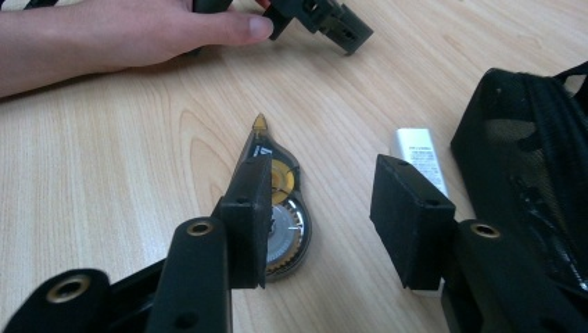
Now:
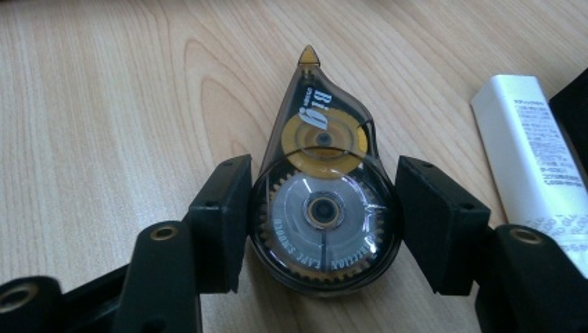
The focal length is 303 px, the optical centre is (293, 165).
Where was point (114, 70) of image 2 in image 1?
[129, 135]
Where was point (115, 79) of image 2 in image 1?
[130, 142]
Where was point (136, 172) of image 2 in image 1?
[142, 209]
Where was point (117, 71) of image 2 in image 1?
[131, 136]
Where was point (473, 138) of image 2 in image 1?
hidden
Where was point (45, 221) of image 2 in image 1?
[79, 245]
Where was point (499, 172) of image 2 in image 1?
hidden
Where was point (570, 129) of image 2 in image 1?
[461, 165]
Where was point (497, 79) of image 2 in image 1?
[399, 132]
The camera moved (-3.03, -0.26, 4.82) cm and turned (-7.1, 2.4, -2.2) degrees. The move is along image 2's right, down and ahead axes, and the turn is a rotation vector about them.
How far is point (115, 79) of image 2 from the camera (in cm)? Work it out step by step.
In image 1: (130, 142)
Lens distortion: small
With the camera's turn undone = (130, 142) rotated by (7.1, -2.4, 2.2) degrees = (112, 96)
Disparity in y = 96 - 79 = 17 px
Pixels from centre = 96 - 165 = -69 px
Depth = (focal length × move down - pixels from centre × move ahead) / disparity = (303 × (-0.26) - (-69) × 4.82) / 17 = (-78.78 - (-332.58)) / 17 = 253.8 / 17 = 14.9 cm
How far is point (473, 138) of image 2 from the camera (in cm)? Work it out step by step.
In image 1: hidden, so can't triangulate
Depth by eye ≈ 13.6 cm
